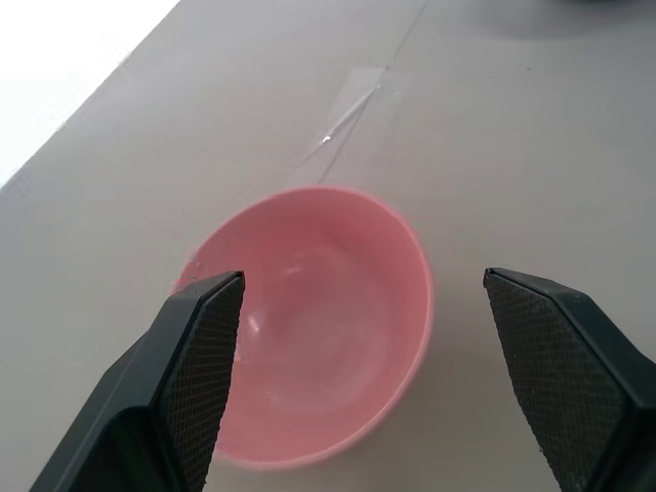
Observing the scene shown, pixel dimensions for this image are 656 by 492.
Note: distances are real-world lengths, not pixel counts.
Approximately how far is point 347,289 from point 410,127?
0.138 meters

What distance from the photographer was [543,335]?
3.04 inches

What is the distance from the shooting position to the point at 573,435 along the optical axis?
69mm

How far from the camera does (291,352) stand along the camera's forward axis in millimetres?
222

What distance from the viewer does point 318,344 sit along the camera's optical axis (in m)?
0.219

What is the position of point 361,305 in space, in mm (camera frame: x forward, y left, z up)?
(220, -18, -32)

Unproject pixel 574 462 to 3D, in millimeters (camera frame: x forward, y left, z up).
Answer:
(69, -43, -37)

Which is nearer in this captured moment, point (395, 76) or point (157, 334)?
point (157, 334)

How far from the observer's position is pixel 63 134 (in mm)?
506

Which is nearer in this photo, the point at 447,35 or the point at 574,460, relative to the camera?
the point at 574,460

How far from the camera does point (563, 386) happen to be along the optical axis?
71 millimetres

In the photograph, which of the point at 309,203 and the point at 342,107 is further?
the point at 342,107

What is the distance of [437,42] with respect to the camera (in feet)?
1.099

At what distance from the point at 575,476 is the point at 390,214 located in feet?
0.423

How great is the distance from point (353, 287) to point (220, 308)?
14.7 cm

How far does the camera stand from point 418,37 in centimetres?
34.7

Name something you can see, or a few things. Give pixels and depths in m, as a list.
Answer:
- pink bowl (313, 323): 0.226 m

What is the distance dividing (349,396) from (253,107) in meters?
0.288
